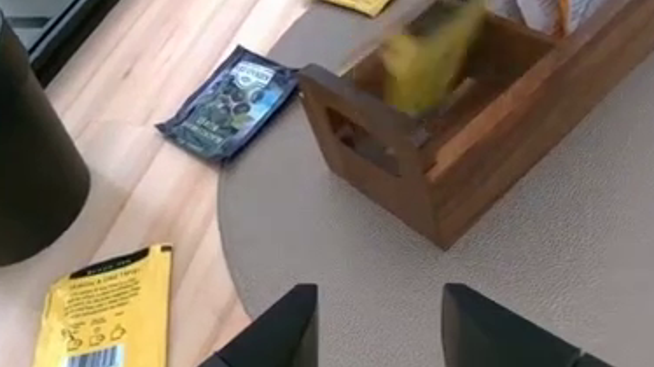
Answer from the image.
If a tool sits on the right side of the yellow packet at pixel column 104, row 325 in the camera's view and pushes it sideways, will the yellow packet at pixel column 104, row 325 move away from the gripper?
A) no
B) yes
B)
If you sort the dark packet at pixel column 231, row 105 and the yellow packet at pixel column 104, row 325 by negative x ascending, which is at index 0, the yellow packet at pixel column 104, row 325 or the dark packet at pixel column 231, row 105?
A) the yellow packet
B) the dark packet
B)
If the image is revealed gradually from the bottom up, which of the dark packet at pixel column 231, row 105 or the yellow packet at pixel column 104, row 325 appears first?
A) the dark packet
B) the yellow packet
B)
